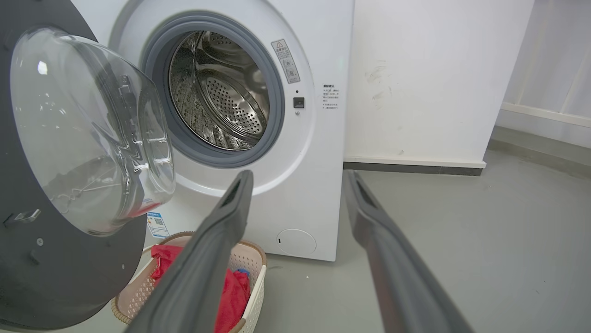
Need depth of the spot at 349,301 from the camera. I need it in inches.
23.1 in
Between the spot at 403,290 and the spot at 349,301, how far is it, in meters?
0.626 m
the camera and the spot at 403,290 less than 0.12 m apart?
yes
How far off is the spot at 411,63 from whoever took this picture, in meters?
0.888 m
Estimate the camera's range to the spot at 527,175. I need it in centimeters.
103.3 cm
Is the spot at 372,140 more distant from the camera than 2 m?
no
